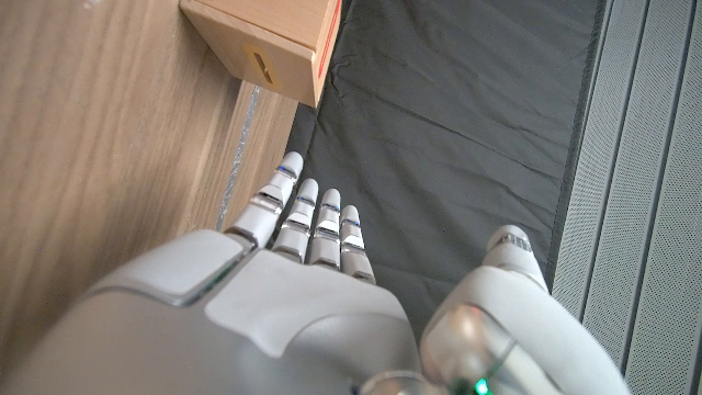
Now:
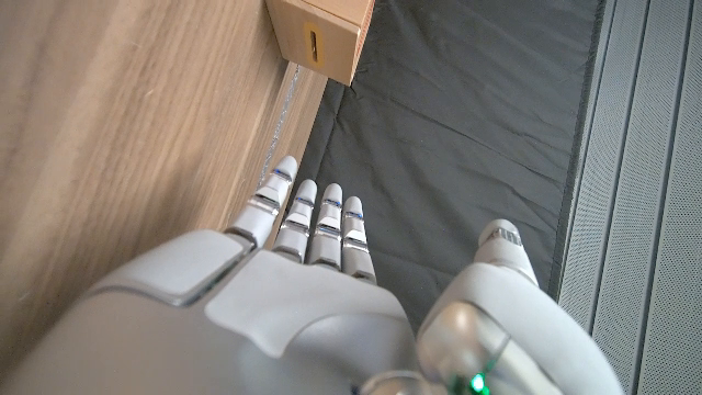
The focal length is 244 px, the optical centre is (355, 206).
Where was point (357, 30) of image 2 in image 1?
[310, 54]
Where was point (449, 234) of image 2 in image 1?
[440, 239]
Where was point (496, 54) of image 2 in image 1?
[491, 40]
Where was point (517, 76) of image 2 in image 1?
[513, 64]
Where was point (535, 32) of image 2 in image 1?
[534, 13]
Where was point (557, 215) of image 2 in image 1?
[554, 213]
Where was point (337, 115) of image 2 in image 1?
[318, 116]
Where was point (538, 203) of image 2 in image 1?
[533, 201]
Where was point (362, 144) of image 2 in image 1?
[346, 147]
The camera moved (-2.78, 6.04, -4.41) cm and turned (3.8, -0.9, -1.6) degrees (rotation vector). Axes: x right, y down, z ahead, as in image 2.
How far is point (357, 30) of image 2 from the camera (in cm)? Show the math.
Match in image 1: (310, 54)
Lens distortion: small, but non-square pixels can throw off triangulation
Depth ≈ 22.1 cm
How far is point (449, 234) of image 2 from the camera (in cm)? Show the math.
Match in image 1: (440, 239)
Lens distortion: small
Corrected for the turn = (440, 239) rotated by (-3.8, 0.9, 1.6) degrees = (444, 258)
Disparity in y = 258 - 234 = 24 px
Pixels from centre = 258 - 206 = 52 px
Depth = (focal length × move down - pixels from centre × move ahead) / disparity = (244 × 6.04 - 52 × (-4.41)) / 24 = (1473.76 - (-229.32)) / 24 = 1703.08 / 24 = 71.0 cm
